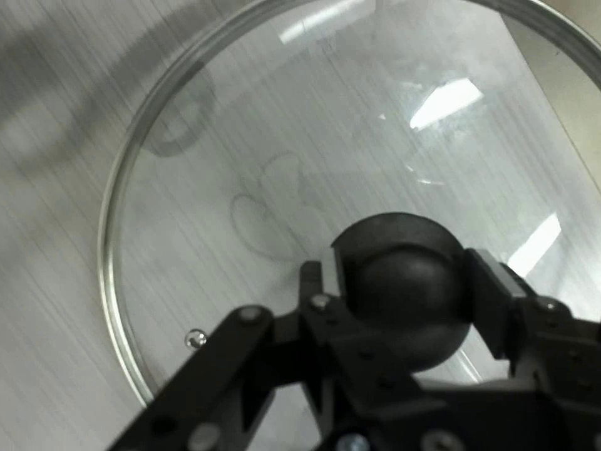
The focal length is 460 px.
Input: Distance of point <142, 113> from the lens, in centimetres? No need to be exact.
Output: 20cm.
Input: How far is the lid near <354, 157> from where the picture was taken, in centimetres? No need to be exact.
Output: 23cm.
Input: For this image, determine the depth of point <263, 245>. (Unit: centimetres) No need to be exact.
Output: 24cm.
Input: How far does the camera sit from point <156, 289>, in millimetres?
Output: 243mm.
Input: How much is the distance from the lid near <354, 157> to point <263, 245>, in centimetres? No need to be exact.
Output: 6cm.
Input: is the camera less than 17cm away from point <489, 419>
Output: Yes.
